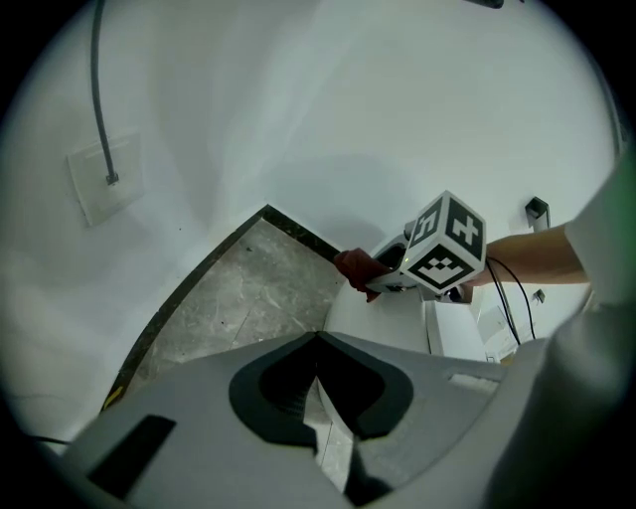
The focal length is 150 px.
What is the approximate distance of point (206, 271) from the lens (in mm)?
444

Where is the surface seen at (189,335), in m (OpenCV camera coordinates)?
(-0.360, 0.226, 0.314)

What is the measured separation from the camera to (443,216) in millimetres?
116

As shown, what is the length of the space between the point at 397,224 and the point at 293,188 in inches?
19.56

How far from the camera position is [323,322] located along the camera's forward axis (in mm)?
593

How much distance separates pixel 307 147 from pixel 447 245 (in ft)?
1.985

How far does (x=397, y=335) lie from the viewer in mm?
241

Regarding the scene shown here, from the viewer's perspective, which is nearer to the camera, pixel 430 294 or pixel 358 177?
pixel 430 294

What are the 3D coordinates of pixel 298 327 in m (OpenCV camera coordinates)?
(-0.071, 0.270, 0.524)

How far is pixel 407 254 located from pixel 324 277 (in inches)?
24.23

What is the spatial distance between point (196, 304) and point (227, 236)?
0.245 m

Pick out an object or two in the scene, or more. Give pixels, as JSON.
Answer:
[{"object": "wall socket", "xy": [100, 180]}]

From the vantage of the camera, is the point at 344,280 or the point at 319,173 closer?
the point at 319,173

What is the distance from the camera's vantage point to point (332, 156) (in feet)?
1.719

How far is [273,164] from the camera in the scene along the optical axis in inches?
21.23

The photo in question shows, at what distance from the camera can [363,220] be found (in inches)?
26.02

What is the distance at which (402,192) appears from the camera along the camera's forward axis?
54.3 cm

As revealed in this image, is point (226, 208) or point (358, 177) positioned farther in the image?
point (358, 177)
